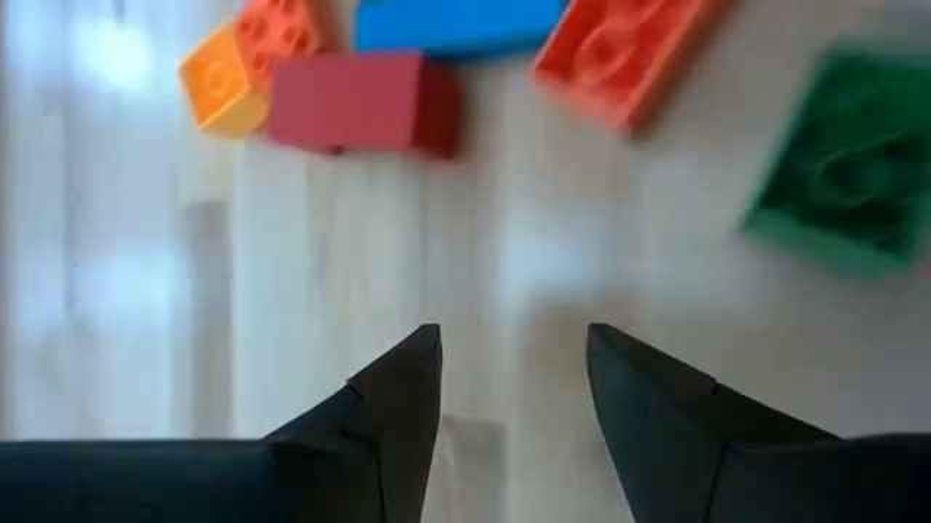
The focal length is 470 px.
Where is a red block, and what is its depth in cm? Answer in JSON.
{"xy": [364, 100], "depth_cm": 14.8}
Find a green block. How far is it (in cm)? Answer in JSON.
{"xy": [842, 183], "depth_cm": 10.7}
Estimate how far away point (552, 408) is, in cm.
15.5
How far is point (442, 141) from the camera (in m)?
0.159
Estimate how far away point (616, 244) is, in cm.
14.7
